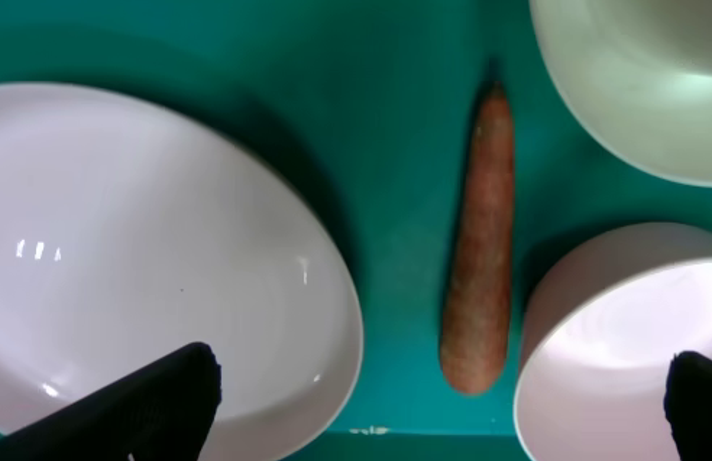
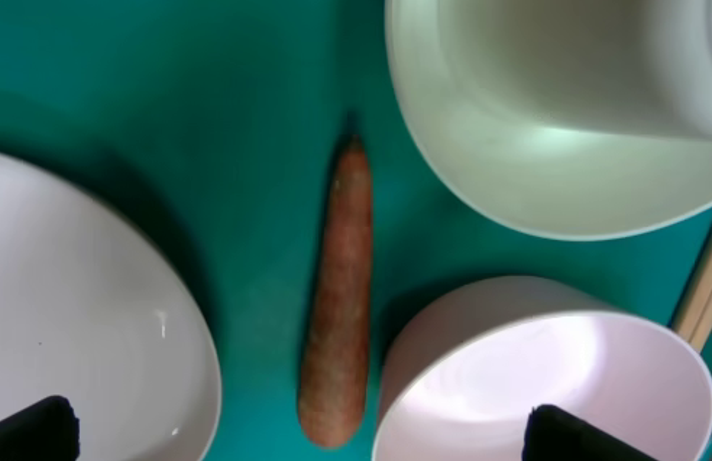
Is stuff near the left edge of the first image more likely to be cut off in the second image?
Yes
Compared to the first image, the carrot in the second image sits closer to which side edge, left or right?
Left
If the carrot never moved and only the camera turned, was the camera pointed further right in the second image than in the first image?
Yes
